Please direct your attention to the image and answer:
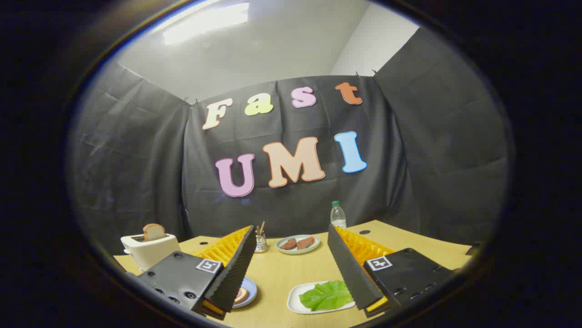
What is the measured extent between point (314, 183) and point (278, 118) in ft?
2.061

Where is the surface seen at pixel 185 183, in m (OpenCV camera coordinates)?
(-0.920, 0.135, 1.005)

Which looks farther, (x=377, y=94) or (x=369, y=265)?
(x=377, y=94)

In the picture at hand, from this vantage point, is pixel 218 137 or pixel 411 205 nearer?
pixel 411 205

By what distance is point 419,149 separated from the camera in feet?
2.502

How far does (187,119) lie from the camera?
1.173 metres

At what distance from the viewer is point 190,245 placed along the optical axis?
650 mm

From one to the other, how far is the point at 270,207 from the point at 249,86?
129.2 centimetres

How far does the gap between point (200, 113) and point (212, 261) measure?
1600mm

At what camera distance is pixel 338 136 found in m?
1.029

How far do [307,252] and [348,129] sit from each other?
969 millimetres

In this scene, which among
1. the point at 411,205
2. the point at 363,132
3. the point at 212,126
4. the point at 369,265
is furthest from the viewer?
the point at 212,126

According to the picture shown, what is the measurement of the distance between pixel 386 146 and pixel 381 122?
23.1 centimetres

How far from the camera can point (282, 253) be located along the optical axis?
1.908ft

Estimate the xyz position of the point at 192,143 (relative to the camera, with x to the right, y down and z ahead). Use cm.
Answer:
(-91.8, -27.2, 108.8)

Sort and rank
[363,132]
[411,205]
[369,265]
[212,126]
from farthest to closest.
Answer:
1. [212,126]
2. [363,132]
3. [411,205]
4. [369,265]

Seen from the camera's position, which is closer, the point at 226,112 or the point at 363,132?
the point at 363,132

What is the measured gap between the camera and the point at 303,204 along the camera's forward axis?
0.950 m

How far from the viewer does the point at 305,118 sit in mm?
1081

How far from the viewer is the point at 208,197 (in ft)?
3.238

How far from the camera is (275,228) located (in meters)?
0.926

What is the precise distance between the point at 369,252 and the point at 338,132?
42.16 inches

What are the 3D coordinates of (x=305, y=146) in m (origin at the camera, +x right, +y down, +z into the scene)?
(0.078, -0.188, 1.032)
